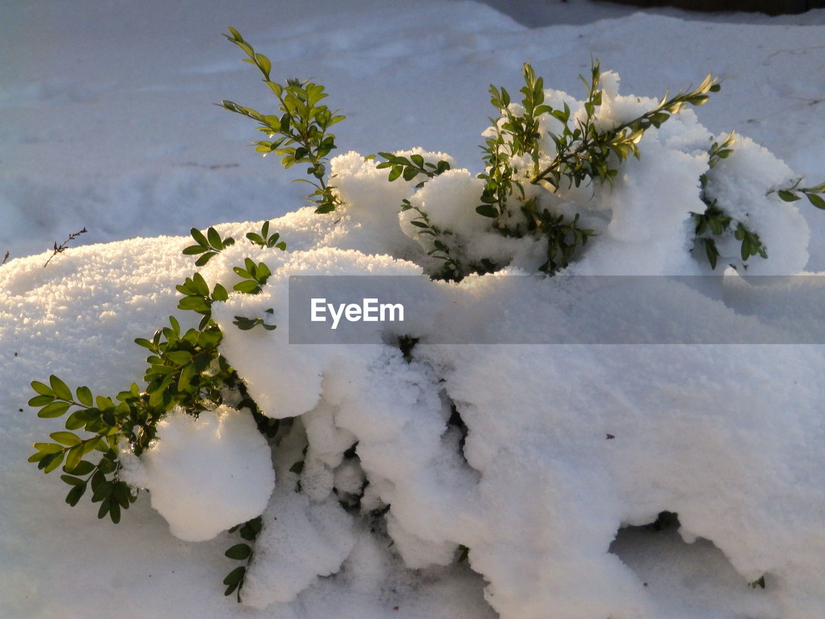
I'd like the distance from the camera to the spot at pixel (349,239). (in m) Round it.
Its depth is about 0.92 metres.
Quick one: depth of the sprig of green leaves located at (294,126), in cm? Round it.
The camera is 90 centimetres from the sprig of green leaves located at (294,126).
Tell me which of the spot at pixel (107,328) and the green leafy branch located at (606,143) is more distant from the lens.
My answer is the spot at pixel (107,328).
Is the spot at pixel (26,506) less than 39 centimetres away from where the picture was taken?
nope
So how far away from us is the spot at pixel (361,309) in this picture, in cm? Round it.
Somewhere near 82 centimetres.
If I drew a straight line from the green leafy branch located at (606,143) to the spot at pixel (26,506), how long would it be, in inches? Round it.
I get 19 inches.
